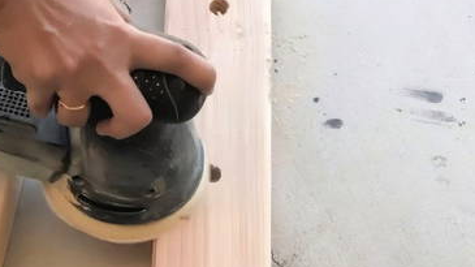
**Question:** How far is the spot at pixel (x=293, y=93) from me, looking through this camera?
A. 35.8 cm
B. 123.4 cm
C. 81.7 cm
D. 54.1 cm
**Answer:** B. 123.4 cm

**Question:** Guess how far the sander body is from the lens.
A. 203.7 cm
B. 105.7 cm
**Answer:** B. 105.7 cm

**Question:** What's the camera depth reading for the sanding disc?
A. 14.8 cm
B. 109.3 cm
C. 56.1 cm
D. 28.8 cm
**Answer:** B. 109.3 cm

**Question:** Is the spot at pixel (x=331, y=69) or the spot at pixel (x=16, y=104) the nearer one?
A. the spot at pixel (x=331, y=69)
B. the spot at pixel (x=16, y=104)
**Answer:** B. the spot at pixel (x=16, y=104)

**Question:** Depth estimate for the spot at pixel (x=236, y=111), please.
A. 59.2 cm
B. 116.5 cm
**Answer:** B. 116.5 cm

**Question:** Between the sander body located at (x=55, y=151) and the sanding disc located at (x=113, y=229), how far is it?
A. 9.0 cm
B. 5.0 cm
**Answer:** A. 9.0 cm

